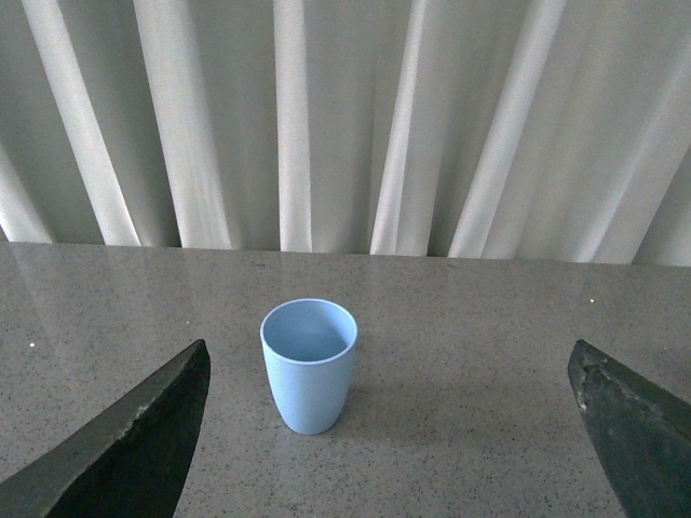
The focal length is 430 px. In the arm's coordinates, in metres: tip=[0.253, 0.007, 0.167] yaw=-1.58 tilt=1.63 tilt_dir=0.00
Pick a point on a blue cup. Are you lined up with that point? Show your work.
Blue cup: pixel (310, 366)
Going straight down, the gripper lands: below the picture
Offset right in the picture ≈ -0.031 m
Offset up in the picture ≈ 0.166 m
Picture right, in the arm's axes = (cos(yaw), sin(yaw)) = (cos(-1.58), sin(-1.58)) = (-0.009, -1.000)
Picture up, in the arm's axes = (-sin(yaw), cos(yaw)) = (1.000, -0.009)
Move = offset right · picture right + offset up · picture up = -0.031 · (-0.009, -1.000) + 0.166 · (1.000, -0.009) = (0.166, 0.030) m
New position = tip + move = (0.253, 0.007) + (0.166, 0.030) = (0.419, 0.037) m
Length of the move = √(0.166² + 0.030²) = 0.169 m
Lined up (within 0.02 m)? 0.169 ≥ 0.02, so no
